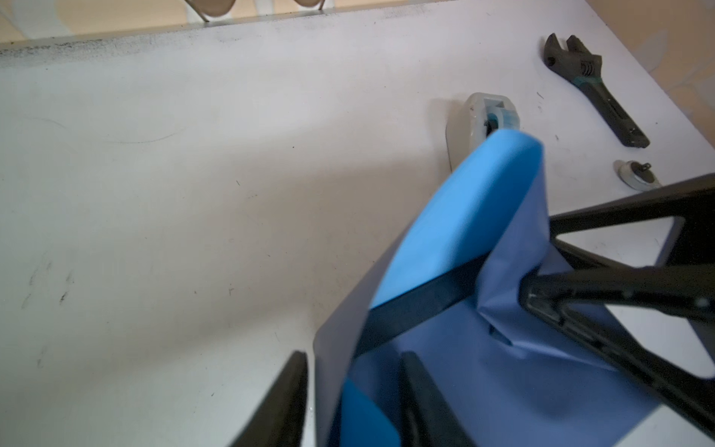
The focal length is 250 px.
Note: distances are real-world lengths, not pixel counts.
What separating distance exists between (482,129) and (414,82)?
12.4 centimetres

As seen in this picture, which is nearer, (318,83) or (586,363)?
(586,363)

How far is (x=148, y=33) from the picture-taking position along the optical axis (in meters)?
0.308

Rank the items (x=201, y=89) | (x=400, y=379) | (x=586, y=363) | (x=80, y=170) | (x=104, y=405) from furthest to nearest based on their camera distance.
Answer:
(x=201, y=89)
(x=80, y=170)
(x=104, y=405)
(x=586, y=363)
(x=400, y=379)

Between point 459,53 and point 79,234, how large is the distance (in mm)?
480

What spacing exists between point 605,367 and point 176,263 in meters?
0.290

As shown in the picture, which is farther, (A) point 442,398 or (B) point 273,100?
(B) point 273,100

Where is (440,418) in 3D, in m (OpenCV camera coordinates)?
(0.021, 0.046, 0.063)

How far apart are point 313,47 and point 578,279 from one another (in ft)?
1.183

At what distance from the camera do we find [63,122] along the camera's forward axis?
251 mm

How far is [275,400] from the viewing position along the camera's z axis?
69 mm

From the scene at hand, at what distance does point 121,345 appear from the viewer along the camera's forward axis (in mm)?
196

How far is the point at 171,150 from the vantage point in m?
0.256

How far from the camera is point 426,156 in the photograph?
0.296 meters

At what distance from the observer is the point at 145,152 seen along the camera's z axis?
252 mm

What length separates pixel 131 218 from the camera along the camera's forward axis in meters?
0.229

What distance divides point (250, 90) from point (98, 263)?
218 millimetres

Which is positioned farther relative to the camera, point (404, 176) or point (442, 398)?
point (404, 176)

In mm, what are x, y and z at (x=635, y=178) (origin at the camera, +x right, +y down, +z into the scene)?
(345, -53, 316)

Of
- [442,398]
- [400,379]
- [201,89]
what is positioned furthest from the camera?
[201,89]

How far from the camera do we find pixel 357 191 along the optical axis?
10.56 inches

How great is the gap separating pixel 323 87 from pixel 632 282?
0.315 metres

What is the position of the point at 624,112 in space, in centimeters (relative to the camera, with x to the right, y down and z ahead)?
(37.1, -14.5, 35.3)
